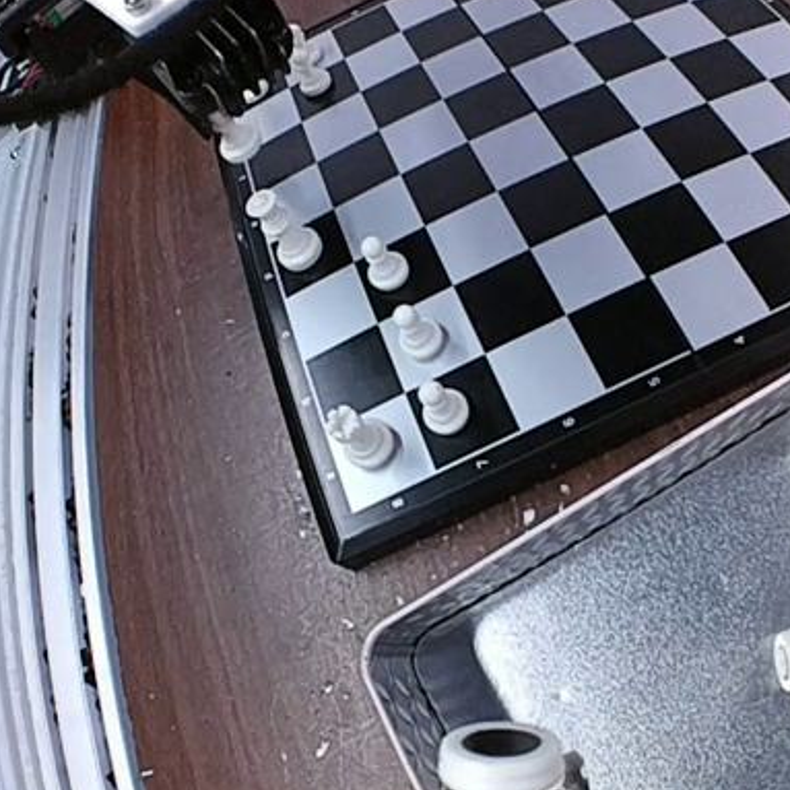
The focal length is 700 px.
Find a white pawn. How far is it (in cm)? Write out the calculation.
Position in the image: (388, 267)
Opposite edges: (380, 241), (391, 289)
Apparent size = sqrt((391 - 380)^2 + (289 - 241)^2) = 49 px
Real size ≈ 1.9 cm
Distance from the camera = focal length * real size / apparent size = 700 * 1.9 / 49 = 27.1 cm
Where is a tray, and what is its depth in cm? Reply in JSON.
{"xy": [617, 628], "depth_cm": 21.9}
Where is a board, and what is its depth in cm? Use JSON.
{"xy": [640, 188], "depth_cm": 24.9}
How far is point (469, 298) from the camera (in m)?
0.251
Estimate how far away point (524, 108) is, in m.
0.273
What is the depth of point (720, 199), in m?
0.241
